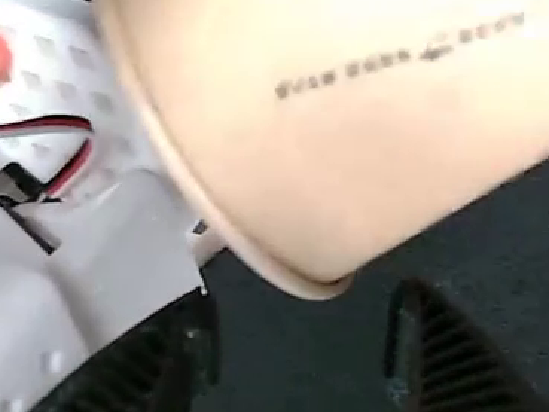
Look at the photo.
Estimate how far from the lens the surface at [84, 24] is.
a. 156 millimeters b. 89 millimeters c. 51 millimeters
a.
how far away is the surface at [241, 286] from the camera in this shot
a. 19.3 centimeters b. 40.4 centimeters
a.
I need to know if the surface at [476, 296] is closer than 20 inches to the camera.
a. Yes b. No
a.
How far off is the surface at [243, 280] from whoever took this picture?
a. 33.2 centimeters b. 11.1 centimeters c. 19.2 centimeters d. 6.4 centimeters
c.
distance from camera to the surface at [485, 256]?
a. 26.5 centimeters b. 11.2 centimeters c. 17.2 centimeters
c.
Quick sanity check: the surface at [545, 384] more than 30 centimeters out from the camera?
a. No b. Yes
a.
